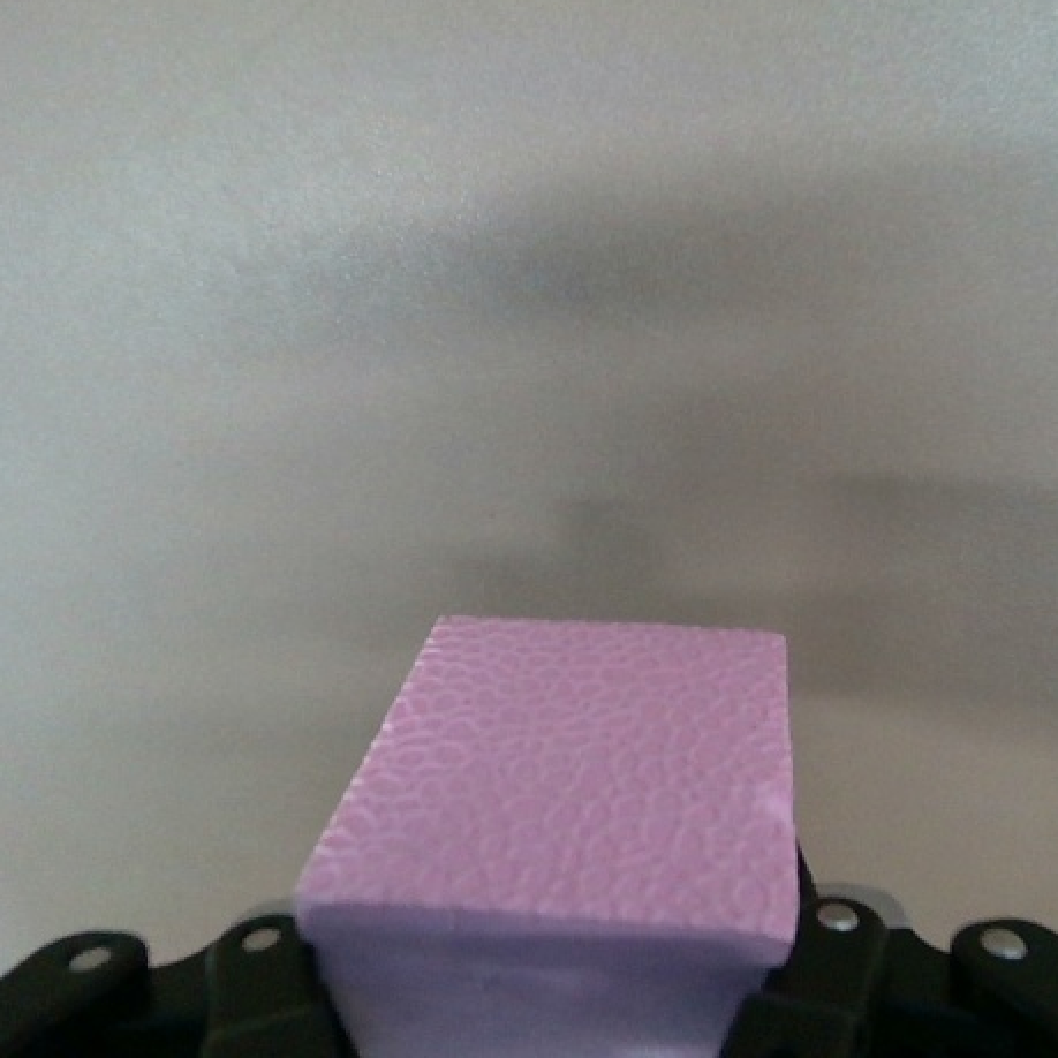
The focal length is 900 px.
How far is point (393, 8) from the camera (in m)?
0.208
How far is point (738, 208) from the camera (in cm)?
20.2
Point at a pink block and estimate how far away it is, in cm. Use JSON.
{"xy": [549, 872], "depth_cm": 10.8}
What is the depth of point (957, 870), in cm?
24.9
